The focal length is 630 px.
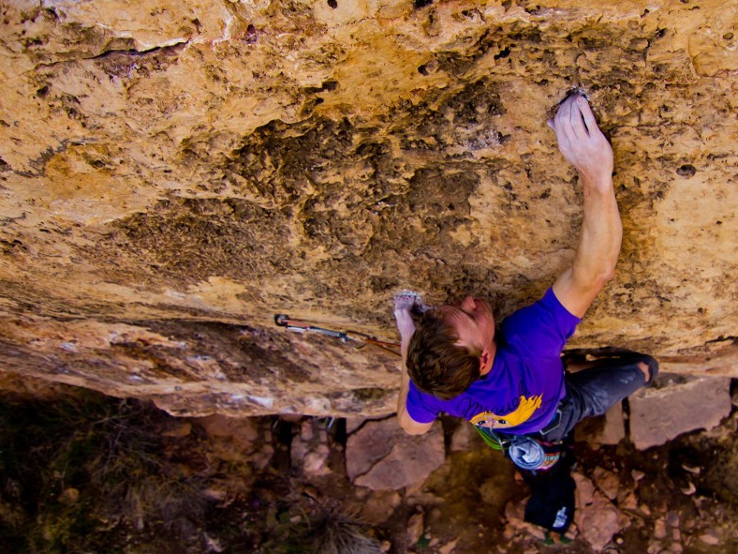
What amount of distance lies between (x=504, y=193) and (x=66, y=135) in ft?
3.69

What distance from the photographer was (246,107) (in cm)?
147

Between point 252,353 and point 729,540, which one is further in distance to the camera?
point 729,540

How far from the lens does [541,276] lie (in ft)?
6.68

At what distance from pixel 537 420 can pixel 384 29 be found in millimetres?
1816

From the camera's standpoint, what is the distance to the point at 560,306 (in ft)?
6.42

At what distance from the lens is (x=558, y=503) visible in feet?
12.3

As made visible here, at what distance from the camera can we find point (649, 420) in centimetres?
382

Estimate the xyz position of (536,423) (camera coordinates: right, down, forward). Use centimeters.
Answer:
(71, 62, 262)

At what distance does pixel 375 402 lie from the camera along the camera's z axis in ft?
11.5

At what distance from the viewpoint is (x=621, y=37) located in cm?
136

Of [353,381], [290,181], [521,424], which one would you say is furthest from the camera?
[353,381]

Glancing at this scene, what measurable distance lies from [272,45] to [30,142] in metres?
0.64

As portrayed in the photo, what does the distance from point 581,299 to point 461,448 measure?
250 cm

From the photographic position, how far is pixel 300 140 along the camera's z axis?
1.64 metres

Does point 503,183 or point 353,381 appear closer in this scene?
point 503,183

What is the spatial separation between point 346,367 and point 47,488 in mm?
2512

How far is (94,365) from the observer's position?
119 inches

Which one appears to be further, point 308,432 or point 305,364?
point 308,432

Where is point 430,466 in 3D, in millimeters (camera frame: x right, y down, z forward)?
(410, 1257, 4115)

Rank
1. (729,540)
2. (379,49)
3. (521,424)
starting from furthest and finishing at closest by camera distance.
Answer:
(729,540) → (521,424) → (379,49)

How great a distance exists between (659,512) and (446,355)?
2724 millimetres

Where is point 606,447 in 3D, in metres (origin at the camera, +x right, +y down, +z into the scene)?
(1.53, 1.10, 3.93)
